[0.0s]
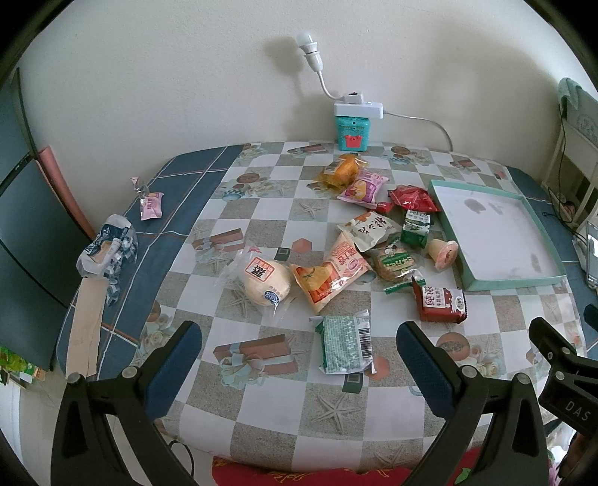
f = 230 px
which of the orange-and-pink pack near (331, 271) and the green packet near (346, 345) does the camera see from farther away orange-and-pink pack
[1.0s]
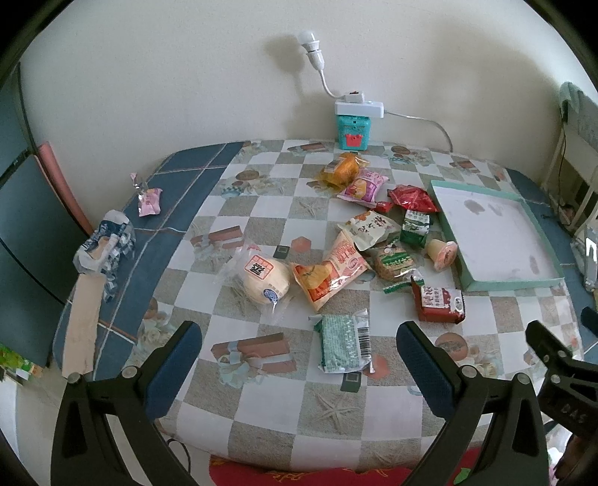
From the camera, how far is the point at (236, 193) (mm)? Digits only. 440
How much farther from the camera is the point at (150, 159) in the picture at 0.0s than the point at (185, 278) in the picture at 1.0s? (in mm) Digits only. 343
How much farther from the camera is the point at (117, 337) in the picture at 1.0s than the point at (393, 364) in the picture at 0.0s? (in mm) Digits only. 36
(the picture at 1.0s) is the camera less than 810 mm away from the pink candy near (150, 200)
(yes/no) Yes
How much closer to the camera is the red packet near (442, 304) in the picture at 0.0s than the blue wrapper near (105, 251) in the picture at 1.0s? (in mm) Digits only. 92
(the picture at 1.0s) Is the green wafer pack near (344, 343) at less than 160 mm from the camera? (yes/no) No
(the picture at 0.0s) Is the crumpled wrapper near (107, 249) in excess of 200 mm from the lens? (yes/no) Yes
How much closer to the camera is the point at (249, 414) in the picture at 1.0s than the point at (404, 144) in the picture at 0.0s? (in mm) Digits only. 333
